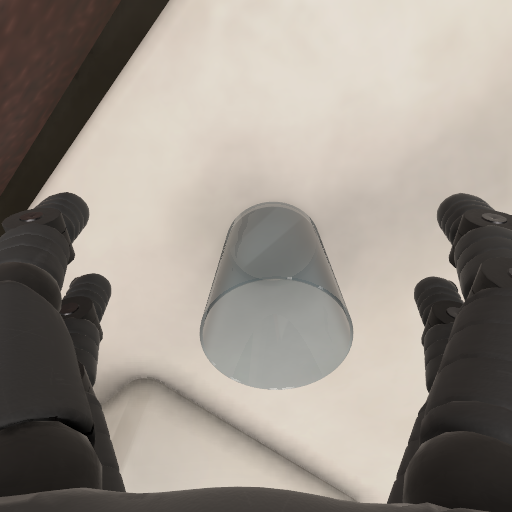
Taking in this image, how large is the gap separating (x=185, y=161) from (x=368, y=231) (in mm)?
182

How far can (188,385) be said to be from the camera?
441 mm

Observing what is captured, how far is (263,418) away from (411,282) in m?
0.283

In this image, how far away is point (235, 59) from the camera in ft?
0.820

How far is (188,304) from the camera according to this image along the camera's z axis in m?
0.371

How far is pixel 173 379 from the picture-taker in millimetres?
436

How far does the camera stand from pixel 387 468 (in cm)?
53.0

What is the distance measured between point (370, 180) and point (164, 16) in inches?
8.10

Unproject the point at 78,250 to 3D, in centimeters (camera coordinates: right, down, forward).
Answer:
(-18.1, -0.6, 33.9)

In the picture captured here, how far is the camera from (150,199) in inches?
12.16

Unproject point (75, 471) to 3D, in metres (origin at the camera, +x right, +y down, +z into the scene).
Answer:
(-0.023, 0.027, 0.042)

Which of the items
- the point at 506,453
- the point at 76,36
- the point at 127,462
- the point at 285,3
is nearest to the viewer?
the point at 506,453

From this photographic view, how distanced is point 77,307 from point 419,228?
298 millimetres

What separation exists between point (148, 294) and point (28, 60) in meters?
0.413

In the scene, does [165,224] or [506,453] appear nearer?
[506,453]

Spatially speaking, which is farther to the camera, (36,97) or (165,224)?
(36,97)

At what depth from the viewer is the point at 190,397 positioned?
45.3 centimetres

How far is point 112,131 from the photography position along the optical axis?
0.279 metres

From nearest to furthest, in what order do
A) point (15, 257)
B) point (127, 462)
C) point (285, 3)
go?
1. point (15, 257)
2. point (285, 3)
3. point (127, 462)

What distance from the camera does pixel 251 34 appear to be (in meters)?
0.242

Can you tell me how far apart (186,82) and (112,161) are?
95 mm

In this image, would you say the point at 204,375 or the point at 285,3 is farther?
the point at 204,375

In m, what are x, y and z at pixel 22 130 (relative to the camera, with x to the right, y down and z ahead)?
(-0.446, -0.240, 0.635)
